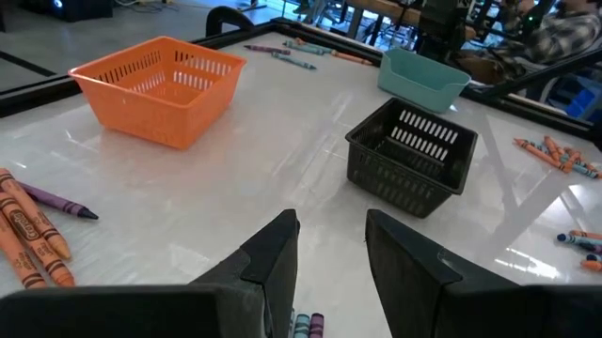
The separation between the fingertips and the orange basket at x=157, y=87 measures thirty-six centimetres.
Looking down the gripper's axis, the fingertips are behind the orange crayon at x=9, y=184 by nine centimetres.
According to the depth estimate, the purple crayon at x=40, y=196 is twenty-two centimetres from the camera.
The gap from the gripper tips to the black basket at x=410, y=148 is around thirty-two centimetres.
